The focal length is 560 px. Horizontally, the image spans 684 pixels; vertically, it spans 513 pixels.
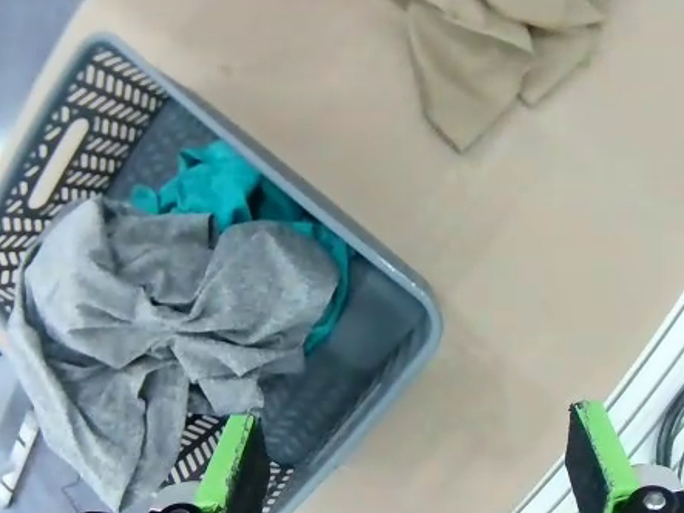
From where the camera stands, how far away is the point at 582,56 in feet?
1.254

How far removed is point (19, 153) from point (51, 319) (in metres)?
0.124

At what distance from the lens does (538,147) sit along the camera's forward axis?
0.398 meters

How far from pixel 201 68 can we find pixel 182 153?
91 mm

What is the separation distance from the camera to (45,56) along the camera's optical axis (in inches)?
59.12

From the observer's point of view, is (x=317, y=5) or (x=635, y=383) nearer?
(x=317, y=5)

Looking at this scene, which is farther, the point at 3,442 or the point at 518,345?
the point at 3,442

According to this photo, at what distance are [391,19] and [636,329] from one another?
12.28 inches

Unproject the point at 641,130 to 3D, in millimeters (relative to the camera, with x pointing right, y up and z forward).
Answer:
(228, 96, 379)

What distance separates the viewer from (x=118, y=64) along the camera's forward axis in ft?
1.228

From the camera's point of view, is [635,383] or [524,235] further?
[635,383]

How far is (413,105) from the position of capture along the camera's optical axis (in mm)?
417

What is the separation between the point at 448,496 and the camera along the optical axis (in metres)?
0.433

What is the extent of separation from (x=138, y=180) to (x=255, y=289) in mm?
200

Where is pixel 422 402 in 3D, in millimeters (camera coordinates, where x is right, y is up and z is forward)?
(62, -116, 432)

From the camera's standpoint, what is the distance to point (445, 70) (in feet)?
1.297

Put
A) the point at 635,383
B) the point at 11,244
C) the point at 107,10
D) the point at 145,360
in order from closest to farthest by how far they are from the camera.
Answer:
the point at 145,360, the point at 11,244, the point at 107,10, the point at 635,383

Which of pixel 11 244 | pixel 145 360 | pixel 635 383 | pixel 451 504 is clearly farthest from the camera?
pixel 635 383

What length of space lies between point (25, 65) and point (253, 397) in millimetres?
1670

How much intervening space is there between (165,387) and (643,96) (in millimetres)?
405

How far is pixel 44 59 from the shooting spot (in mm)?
1503

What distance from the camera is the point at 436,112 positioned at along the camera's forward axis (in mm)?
402

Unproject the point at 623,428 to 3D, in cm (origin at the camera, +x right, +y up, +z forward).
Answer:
(29.6, -18.7, 52.6)
